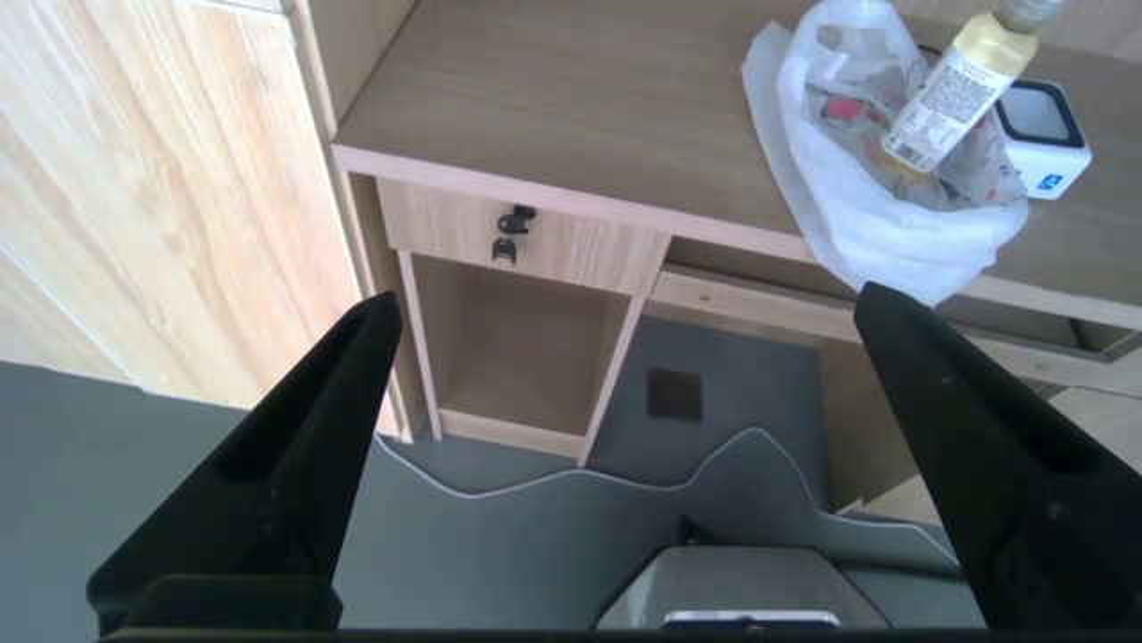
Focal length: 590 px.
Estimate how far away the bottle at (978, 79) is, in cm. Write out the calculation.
Physical span ≈ 6.1 cm
Opposite edges: (944, 53), (999, 95)
Span in the image = √((999 - 944)² + (95 - 53)²) = 69 px
Depth = focal length · physical span / span in the image = 590 · 6.1 / 69 = 52.2 cm
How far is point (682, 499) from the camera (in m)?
1.116
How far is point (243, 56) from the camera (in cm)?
45.1
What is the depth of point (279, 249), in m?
0.641
